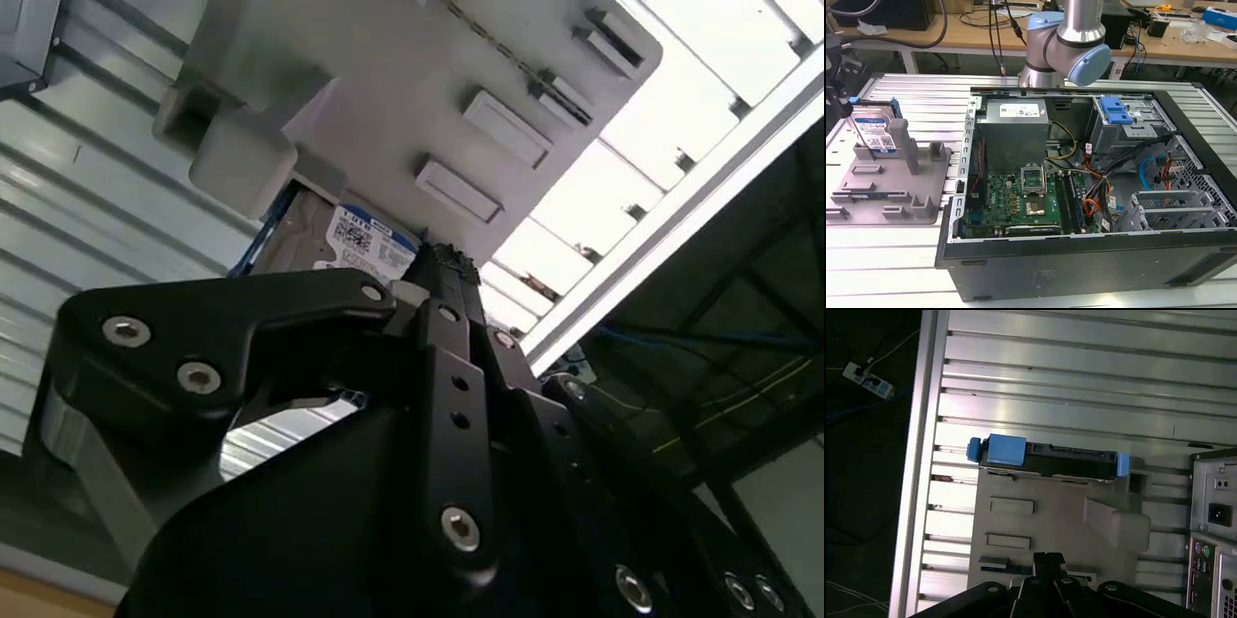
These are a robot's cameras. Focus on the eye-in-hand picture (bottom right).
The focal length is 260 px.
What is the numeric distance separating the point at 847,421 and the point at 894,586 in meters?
1.124

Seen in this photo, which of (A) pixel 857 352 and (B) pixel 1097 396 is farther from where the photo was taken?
(A) pixel 857 352

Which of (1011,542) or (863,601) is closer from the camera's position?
(1011,542)

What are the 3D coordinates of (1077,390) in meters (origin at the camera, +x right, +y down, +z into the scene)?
(0.064, -0.104, 0.346)

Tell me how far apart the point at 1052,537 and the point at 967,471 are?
0.143 meters

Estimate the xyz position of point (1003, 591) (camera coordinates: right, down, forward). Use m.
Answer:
(-0.011, 0.052, 0.106)

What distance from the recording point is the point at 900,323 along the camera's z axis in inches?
46.69

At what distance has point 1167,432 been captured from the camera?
34.3cm

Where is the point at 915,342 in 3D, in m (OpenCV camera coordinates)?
(-0.536, -0.584, 1.184)

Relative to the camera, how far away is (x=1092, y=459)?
0.615ft

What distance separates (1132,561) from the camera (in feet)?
1.081

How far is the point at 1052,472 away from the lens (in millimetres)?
187

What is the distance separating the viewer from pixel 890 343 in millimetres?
1182

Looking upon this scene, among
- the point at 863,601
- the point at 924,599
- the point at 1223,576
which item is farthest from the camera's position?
the point at 863,601

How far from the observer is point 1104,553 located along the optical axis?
1.083ft

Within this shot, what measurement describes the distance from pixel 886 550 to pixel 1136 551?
125.2 centimetres

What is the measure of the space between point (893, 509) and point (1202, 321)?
4.097ft

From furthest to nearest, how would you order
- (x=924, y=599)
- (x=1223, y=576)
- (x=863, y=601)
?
(x=863, y=601) > (x=924, y=599) > (x=1223, y=576)

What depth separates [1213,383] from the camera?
1.133ft

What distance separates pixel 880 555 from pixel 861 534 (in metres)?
0.131

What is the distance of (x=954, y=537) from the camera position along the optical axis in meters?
0.339

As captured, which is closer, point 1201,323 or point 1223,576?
point 1223,576

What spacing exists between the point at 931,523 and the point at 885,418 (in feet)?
3.387
